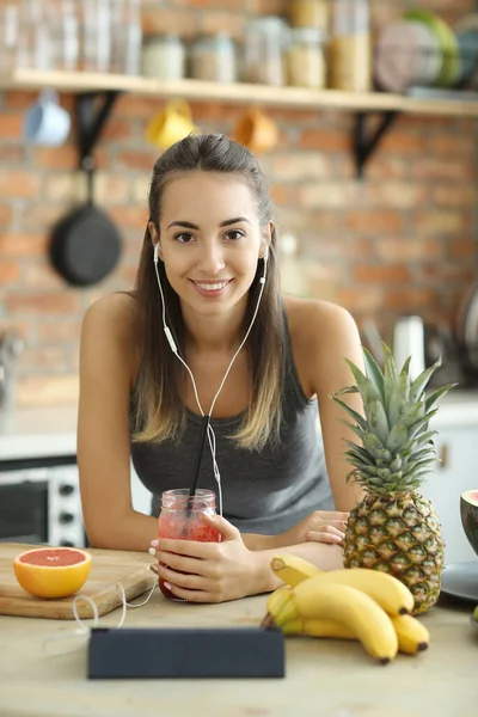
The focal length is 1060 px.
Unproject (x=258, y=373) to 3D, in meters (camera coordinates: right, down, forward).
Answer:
(0.04, 0.03, 1.97)

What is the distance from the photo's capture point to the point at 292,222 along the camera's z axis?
3.65 metres

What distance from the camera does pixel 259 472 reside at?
6.56 ft

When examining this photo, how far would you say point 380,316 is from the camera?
151 inches

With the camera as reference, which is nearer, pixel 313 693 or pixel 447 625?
pixel 313 693

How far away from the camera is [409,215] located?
3.88 meters

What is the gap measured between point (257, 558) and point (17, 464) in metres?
1.41

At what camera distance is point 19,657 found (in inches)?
46.8

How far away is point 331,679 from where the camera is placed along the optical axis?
1124mm

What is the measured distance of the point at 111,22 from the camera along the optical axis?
308 cm

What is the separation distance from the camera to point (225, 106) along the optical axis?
3.52 m

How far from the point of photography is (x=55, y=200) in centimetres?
327

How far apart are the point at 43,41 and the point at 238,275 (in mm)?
1538

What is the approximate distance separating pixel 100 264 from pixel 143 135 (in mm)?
445

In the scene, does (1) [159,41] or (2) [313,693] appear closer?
(2) [313,693]

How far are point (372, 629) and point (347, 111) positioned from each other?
2.80 meters

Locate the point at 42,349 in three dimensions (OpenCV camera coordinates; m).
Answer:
(-0.61, -0.03, 3.28)

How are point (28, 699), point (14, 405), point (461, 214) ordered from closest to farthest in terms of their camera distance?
point (28, 699) → point (14, 405) → point (461, 214)

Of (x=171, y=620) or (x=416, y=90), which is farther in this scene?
(x=416, y=90)

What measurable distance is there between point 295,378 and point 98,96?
1569 millimetres

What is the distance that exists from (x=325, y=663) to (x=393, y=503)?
0.73 feet

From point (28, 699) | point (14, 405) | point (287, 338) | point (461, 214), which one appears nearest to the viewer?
point (28, 699)

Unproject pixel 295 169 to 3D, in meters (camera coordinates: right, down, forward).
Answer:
(0.20, -0.65, 3.65)
